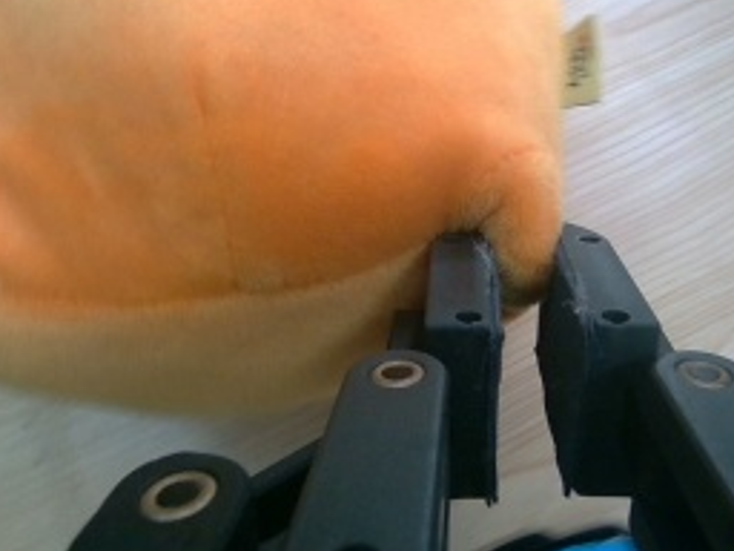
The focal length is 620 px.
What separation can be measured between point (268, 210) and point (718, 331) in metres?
0.115

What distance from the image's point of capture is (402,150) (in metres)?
0.091

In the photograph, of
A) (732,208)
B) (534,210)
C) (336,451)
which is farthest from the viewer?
(732,208)

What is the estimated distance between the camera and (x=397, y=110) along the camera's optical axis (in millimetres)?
91

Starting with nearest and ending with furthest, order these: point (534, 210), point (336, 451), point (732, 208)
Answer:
point (336, 451) < point (534, 210) < point (732, 208)

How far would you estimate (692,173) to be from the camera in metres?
0.160

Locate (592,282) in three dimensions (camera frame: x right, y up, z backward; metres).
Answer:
(0.031, -0.001, -0.082)

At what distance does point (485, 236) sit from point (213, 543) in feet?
0.194

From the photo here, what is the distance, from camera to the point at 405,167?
0.091m

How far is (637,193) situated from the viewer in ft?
0.528

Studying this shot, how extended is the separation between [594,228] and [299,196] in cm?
9.7

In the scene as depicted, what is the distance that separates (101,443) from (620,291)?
5.25 inches

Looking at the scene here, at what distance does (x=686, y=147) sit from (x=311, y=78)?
12.1 centimetres

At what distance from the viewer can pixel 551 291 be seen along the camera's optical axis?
0.303 feet

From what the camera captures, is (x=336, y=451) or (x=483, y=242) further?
(x=483, y=242)

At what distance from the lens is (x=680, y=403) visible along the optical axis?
61mm

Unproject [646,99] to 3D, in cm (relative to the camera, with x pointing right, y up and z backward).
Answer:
(8.2, 5.2, -17.2)

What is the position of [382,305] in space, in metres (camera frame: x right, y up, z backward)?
(0.003, -0.005, -0.100)

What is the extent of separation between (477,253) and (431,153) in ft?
0.054

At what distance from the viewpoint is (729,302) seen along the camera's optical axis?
0.479 ft

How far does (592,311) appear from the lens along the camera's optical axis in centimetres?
7.5

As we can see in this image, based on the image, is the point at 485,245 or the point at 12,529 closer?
the point at 485,245
